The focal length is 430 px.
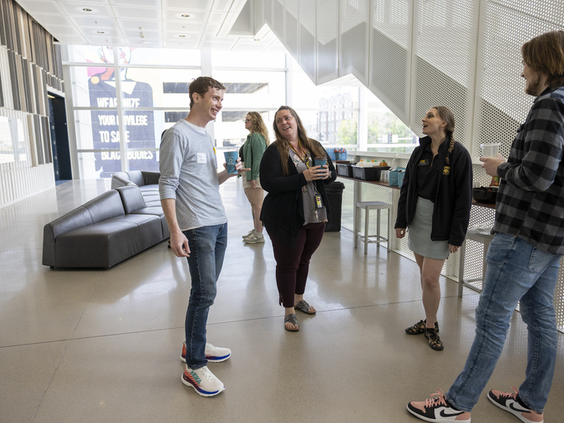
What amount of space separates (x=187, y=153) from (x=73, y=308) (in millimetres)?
2309

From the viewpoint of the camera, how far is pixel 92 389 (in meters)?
2.56

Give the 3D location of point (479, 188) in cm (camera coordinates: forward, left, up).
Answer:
(344, -161, 19)

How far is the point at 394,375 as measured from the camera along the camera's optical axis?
8.63 ft

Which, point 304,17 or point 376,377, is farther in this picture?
point 304,17

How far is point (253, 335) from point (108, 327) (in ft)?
3.86

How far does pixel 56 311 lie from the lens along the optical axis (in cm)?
375

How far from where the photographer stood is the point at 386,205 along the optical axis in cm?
538

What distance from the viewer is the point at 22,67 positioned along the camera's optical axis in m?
11.2

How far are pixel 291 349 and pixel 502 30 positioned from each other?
10.5 feet

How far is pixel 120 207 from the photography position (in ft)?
20.0

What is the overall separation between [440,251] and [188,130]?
1.80 meters

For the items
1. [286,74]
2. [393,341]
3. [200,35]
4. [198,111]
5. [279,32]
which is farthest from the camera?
[286,74]

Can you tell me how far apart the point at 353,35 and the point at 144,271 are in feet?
14.7

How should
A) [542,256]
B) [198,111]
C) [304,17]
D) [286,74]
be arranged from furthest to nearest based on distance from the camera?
[286,74] > [304,17] > [198,111] > [542,256]

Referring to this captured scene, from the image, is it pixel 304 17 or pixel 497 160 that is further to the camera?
pixel 304 17

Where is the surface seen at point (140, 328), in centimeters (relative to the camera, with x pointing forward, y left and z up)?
(340, 111, -92)

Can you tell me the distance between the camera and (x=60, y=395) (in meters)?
2.50

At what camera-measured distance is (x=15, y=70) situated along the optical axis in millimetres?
10600

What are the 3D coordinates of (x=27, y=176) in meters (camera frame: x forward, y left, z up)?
(11.34, 6.62, 0.91)

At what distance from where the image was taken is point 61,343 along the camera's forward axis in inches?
125

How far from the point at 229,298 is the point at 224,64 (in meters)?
15.0

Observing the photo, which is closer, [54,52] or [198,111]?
[198,111]
